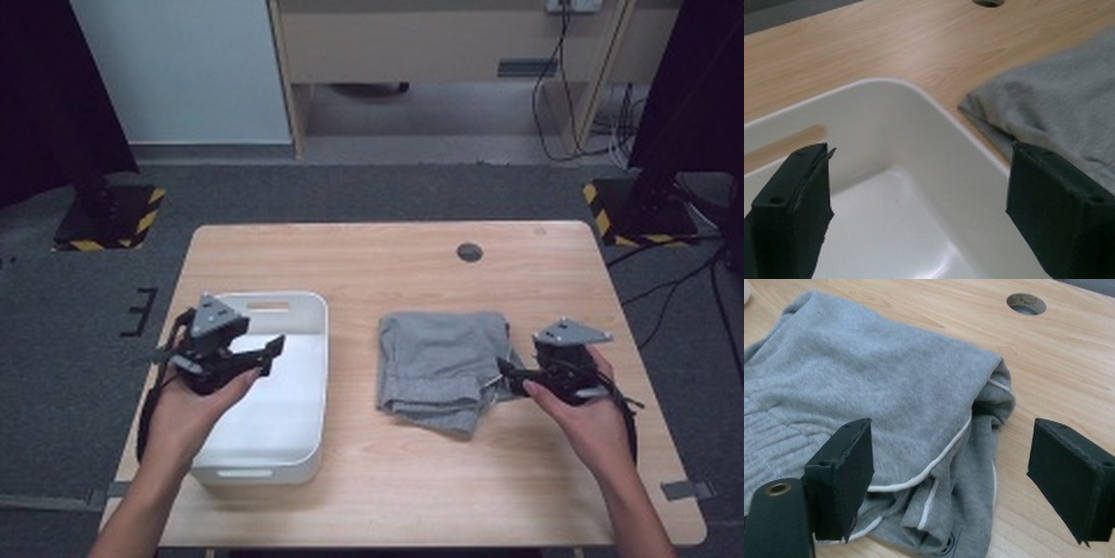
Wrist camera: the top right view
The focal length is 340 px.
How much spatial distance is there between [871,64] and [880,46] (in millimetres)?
34

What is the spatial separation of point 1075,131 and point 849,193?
0.201 m

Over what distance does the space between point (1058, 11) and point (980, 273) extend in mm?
393

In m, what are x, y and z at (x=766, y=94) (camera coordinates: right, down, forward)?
(-0.176, -0.048, 0.342)

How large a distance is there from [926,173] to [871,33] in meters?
0.238

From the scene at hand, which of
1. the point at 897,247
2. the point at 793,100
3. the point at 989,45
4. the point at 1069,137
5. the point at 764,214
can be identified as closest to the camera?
the point at 764,214

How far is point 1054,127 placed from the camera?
0.979 feet

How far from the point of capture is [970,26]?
0.451 meters

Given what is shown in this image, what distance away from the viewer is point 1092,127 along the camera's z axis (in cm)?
30.8

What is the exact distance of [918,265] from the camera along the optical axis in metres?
0.247

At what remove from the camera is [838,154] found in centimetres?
25.6

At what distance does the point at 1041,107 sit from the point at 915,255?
0.164 meters

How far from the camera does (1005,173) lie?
19.4 centimetres

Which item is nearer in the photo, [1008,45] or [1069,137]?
[1069,137]

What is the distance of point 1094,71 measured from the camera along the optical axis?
0.329m

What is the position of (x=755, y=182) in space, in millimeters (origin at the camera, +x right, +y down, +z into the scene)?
(-124, 31, 223)

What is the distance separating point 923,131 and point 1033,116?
11.2cm

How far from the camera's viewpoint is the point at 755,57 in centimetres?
37.8

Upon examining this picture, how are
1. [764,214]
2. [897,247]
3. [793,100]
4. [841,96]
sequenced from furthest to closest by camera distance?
[793,100] → [897,247] → [841,96] → [764,214]

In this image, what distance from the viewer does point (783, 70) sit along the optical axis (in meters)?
0.369

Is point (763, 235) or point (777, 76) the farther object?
point (777, 76)

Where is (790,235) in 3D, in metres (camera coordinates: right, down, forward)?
(-0.029, 0.020, 0.066)

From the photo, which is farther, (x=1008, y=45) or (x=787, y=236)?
(x=1008, y=45)
